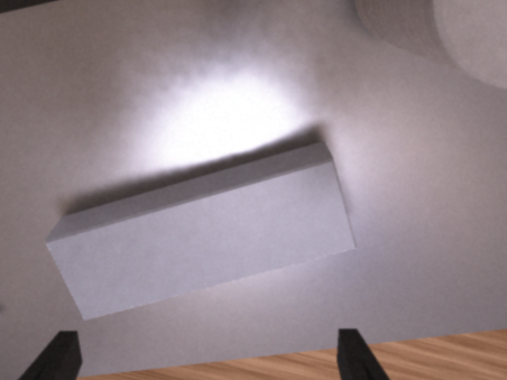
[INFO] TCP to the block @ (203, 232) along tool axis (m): 0.056
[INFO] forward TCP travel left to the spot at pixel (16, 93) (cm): 7.7
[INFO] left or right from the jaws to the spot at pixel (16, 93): left
